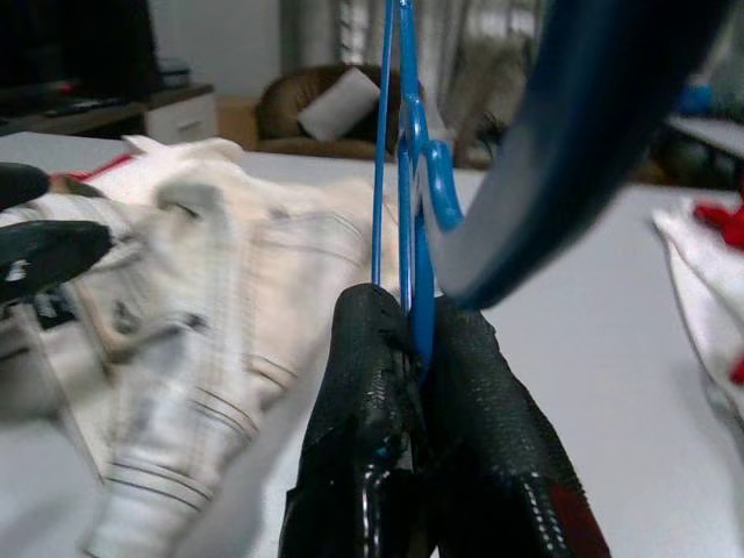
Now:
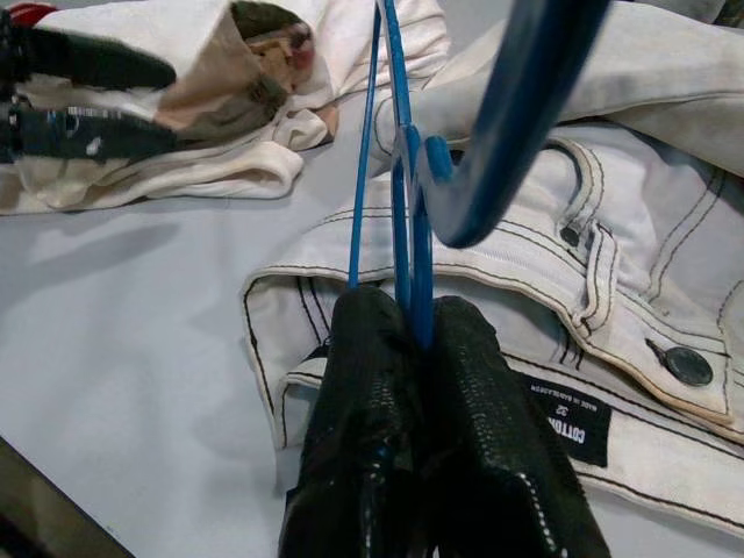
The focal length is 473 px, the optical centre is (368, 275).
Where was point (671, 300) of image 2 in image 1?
hidden
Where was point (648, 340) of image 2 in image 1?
hidden
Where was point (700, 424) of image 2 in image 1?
hidden
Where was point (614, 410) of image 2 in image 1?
hidden
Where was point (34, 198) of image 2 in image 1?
out of view
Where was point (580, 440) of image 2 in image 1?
hidden
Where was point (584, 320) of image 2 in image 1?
hidden
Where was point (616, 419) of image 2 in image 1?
hidden
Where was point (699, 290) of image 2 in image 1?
hidden
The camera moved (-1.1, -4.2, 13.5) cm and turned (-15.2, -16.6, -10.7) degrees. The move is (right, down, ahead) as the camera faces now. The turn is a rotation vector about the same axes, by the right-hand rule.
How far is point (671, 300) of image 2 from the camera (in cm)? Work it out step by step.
Same point in image 1: hidden, so can't triangulate
Depth ≈ 18.7 cm
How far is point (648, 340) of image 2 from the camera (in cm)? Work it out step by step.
Same point in image 1: hidden, so can't triangulate
Depth ≈ 17.2 cm
